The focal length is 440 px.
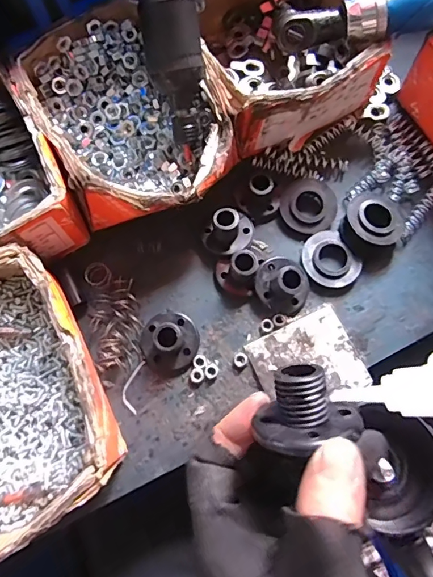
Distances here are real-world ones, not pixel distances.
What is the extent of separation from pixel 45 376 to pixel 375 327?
0.798 ft

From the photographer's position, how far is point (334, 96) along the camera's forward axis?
329 mm

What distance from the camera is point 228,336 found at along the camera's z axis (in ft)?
1.145

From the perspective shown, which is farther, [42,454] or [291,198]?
[291,198]

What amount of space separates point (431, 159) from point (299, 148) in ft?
0.368

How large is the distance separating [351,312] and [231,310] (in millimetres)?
93

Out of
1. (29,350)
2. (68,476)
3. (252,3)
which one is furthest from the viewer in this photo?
(252,3)

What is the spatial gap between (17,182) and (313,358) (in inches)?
10.79

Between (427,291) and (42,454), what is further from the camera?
(427,291)

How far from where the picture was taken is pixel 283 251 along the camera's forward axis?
36.7cm

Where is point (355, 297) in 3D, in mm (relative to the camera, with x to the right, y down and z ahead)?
(109, 5, 356)

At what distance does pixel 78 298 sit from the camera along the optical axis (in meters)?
0.344

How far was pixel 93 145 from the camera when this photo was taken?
14.01 inches

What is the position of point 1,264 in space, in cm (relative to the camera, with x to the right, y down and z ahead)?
(-13.9, -1.6, 28.3)

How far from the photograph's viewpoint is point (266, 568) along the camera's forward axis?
181 mm

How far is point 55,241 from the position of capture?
33.0 centimetres

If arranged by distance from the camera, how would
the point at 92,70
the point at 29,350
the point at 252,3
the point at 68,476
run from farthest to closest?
the point at 252,3, the point at 92,70, the point at 29,350, the point at 68,476

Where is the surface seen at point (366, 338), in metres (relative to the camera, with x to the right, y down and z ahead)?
(0.113, 0.036, 0.350)

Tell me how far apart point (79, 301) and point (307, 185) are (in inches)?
8.14

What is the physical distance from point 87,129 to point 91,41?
7.6cm

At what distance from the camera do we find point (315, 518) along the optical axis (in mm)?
157

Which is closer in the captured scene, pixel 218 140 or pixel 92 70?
pixel 218 140

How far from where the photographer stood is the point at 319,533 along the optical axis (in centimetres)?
15.6
